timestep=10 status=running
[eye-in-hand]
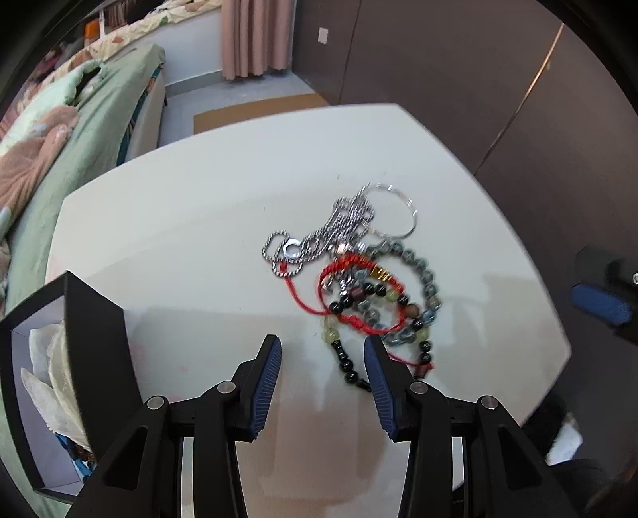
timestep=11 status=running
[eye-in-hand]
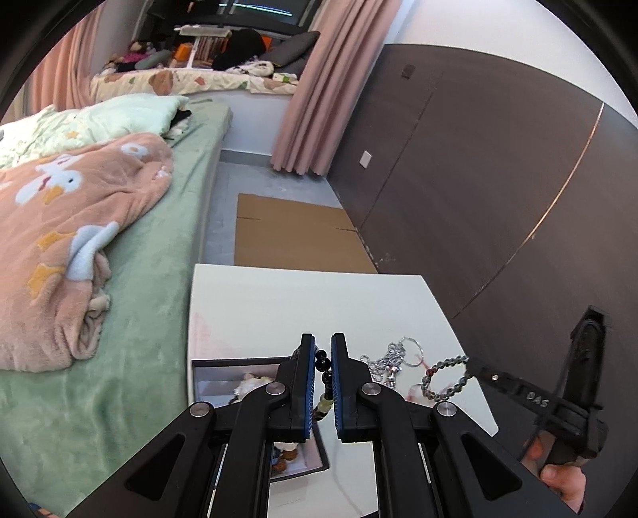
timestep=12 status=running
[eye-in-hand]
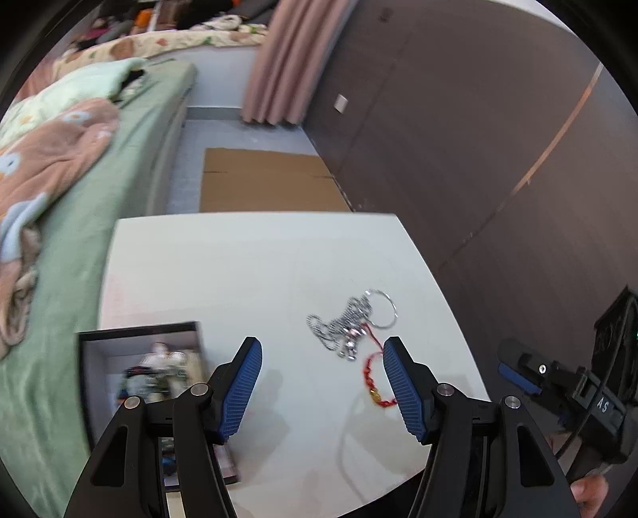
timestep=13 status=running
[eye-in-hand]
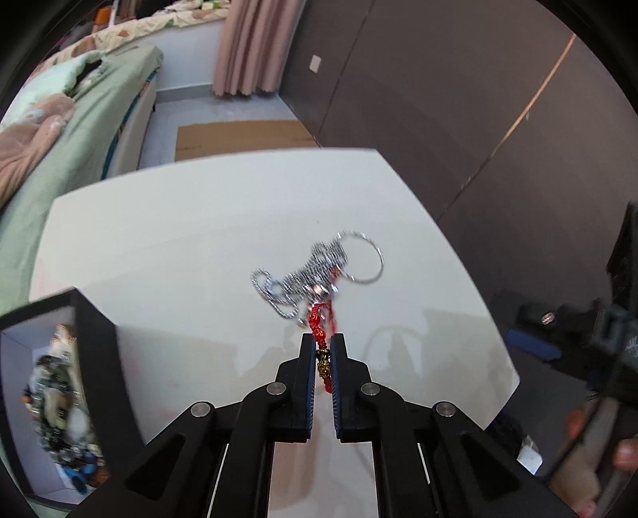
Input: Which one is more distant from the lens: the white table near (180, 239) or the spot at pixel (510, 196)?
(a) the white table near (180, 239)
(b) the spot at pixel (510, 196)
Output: (b)
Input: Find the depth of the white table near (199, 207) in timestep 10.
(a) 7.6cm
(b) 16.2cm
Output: (b)
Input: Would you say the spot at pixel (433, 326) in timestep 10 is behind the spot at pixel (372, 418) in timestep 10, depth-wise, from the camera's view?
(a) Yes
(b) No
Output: (a)
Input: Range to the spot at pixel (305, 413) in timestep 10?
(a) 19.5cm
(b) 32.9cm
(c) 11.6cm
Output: (c)
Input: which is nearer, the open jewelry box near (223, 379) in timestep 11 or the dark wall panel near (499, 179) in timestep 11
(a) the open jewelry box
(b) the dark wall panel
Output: (a)
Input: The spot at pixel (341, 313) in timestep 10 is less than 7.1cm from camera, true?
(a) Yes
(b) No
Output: (b)
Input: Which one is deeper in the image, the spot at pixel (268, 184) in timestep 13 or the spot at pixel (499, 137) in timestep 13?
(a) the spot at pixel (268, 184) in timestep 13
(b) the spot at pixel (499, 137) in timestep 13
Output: (b)
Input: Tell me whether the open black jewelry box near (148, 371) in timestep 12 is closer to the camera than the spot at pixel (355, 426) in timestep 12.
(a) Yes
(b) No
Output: (a)
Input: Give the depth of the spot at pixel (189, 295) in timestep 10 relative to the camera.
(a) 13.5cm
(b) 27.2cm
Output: (a)
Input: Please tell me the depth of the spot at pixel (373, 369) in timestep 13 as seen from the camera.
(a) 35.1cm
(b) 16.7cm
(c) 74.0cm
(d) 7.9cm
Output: (b)
